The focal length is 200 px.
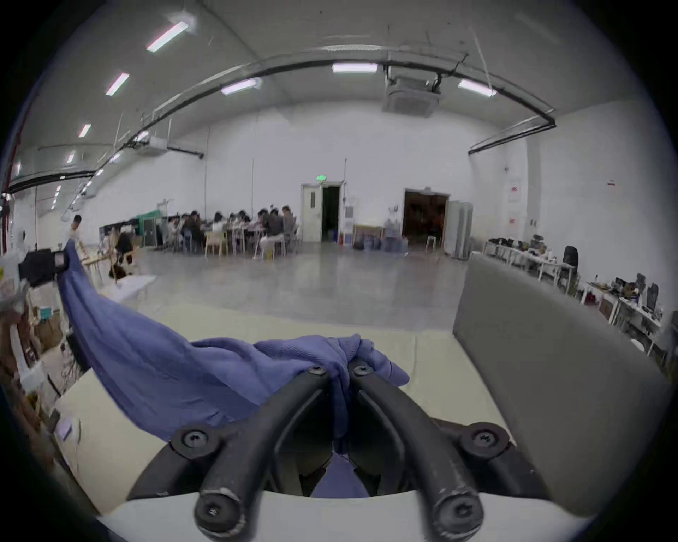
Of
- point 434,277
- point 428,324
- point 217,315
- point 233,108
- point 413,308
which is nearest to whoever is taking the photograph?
point 217,315

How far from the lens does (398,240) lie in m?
5.886

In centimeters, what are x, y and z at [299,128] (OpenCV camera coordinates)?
(-139.6, -508.2, 591.2)

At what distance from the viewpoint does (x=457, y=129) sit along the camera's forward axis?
16.986 feet

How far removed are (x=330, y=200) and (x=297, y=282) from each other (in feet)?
14.511

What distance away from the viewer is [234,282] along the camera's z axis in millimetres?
3163

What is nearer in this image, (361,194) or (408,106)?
(408,106)

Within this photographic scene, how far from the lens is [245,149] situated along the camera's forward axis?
6.286 m

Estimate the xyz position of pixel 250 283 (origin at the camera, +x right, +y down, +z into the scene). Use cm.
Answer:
(-149.1, 21.1, 316.8)

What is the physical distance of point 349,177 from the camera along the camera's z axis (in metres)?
6.282

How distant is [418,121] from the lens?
17.530ft

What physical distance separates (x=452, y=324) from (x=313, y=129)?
280.76 inches

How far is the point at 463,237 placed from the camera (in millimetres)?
5343

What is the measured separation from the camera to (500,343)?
624 mm

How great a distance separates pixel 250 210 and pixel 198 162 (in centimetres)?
375.0

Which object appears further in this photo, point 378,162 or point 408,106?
point 378,162

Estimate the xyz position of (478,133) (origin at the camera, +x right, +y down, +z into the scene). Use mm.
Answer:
(5163, -5091, 5035)

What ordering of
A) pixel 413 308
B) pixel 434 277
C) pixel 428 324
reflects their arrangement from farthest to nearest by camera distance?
1. pixel 434 277
2. pixel 413 308
3. pixel 428 324

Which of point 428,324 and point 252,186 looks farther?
point 252,186

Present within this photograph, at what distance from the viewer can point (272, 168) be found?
6.444 m

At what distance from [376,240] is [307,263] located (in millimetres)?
2535

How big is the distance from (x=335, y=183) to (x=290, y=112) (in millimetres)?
3242

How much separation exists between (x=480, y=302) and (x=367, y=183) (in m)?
6.270
